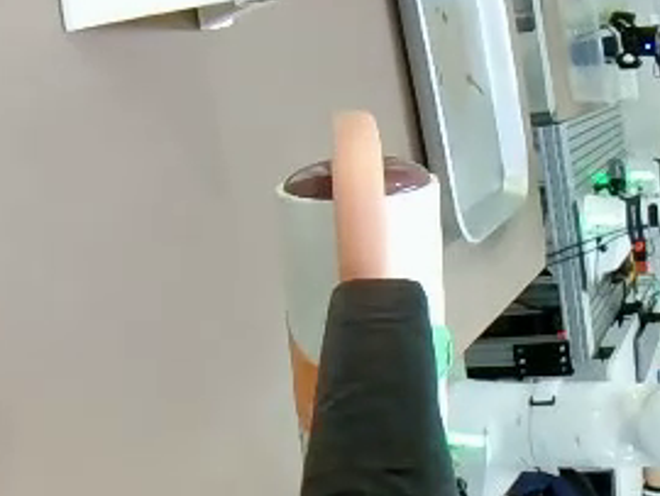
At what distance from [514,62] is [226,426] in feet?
2.267

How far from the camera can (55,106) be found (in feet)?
1.375

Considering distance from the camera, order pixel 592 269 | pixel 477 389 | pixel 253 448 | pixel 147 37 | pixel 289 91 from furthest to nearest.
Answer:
1. pixel 592 269
2. pixel 477 389
3. pixel 289 91
4. pixel 253 448
5. pixel 147 37

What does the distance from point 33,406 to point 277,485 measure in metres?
0.224

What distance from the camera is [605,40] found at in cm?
215.4

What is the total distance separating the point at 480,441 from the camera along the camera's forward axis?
1.073 metres

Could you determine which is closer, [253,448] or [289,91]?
[253,448]

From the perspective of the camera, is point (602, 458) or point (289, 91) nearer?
point (289, 91)

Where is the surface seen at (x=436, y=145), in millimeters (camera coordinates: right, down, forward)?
(97, -94, 804)

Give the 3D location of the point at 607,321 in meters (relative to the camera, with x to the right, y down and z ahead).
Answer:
(0.763, 0.193, 2.356)

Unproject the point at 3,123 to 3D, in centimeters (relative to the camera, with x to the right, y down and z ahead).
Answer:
(-15.0, -6.0, 38.9)

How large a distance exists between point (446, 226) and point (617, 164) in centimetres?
202.3

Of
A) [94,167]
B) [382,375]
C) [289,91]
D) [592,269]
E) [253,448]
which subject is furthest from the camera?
[592,269]

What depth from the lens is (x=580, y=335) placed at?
2171 mm

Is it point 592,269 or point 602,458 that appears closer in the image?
point 602,458

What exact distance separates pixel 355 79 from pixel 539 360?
170.8 centimetres

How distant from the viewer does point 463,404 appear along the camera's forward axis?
1103 millimetres

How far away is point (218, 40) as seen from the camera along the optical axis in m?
0.549

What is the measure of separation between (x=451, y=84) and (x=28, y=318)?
0.617 m

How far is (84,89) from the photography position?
0.440 metres

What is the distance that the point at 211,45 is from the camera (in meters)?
0.541

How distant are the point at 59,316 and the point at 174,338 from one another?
9.0cm

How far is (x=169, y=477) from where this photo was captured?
474 millimetres
